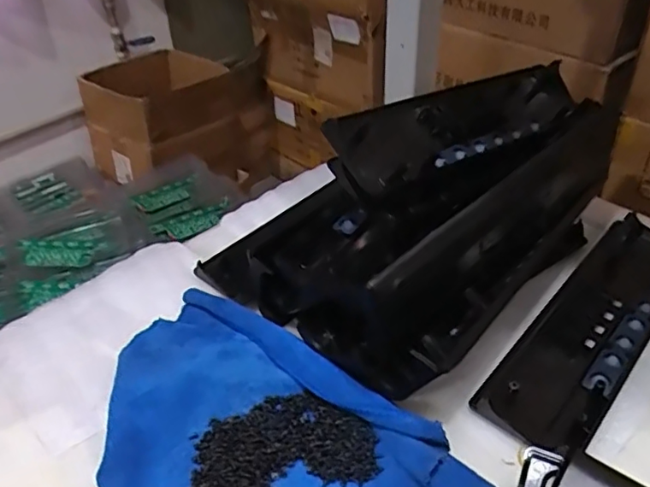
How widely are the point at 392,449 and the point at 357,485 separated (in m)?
0.03

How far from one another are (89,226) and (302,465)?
64.5 cm

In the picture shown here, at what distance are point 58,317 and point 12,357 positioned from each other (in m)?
0.04

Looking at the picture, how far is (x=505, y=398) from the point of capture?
0.36 m

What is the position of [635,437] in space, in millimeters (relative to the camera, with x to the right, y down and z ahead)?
(184, 115, 338)

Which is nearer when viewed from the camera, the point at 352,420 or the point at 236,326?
the point at 352,420

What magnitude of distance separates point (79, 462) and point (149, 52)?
55.28 inches

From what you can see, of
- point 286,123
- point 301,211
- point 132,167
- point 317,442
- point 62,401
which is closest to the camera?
point 317,442

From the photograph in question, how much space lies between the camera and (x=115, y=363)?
389 mm

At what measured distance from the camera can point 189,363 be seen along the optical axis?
1.246 ft

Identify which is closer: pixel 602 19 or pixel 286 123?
pixel 602 19

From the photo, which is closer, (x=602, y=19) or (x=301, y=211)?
(x=301, y=211)

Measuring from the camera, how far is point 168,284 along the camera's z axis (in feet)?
1.45

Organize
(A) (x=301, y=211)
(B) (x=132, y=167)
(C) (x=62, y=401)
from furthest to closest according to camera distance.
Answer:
(B) (x=132, y=167), (A) (x=301, y=211), (C) (x=62, y=401)

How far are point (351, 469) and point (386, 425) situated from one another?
0.104ft

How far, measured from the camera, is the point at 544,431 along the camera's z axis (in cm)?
34.3

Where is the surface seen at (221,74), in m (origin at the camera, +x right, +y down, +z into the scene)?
(-0.290, -0.472, 1.597)

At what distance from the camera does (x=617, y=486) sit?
0.25m

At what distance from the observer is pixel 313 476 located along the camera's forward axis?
0.32m

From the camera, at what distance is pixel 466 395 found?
0.36 metres

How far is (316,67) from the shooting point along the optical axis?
1.58 m

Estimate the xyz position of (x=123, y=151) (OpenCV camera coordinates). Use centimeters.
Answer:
(-53.4, -24.4, 151.6)

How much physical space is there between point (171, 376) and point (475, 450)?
0.636ft
